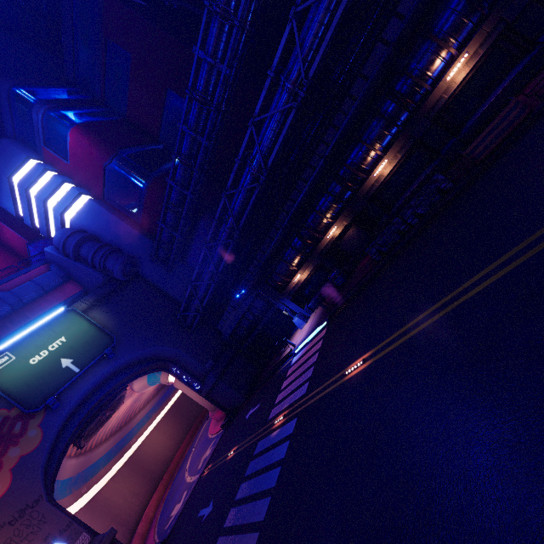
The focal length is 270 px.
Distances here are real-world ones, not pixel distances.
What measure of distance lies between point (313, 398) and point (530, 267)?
30.9 feet

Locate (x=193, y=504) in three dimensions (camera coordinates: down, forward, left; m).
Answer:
(17.39, 20.34, 5.88)

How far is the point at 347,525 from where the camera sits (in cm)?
607

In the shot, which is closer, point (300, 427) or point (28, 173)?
point (300, 427)

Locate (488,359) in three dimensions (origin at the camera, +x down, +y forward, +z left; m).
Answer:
(1.76, 5.45, -4.33)

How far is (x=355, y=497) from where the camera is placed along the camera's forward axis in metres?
6.35

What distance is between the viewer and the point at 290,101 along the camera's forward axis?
1461 centimetres

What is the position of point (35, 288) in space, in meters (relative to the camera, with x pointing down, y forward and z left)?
(1.64, 26.88, 23.39)

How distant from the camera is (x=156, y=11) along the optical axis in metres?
32.4

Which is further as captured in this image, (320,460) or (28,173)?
(28,173)

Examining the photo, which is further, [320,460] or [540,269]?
[320,460]

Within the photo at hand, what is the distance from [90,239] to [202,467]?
25.4 metres

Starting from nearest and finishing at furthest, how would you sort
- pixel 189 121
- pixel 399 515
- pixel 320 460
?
pixel 399 515 < pixel 320 460 < pixel 189 121

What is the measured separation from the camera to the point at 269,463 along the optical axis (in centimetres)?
1221

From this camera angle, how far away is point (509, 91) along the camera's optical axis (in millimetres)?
12273

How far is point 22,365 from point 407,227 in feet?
93.8

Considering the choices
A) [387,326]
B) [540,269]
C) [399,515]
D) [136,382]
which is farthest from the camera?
[136,382]

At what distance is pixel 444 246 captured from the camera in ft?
32.8

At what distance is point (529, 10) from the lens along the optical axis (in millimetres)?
11172

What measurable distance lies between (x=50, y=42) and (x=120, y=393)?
190ft

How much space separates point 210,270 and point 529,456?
21.7 m

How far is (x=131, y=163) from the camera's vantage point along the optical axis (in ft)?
95.7

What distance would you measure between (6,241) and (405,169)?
48264 millimetres
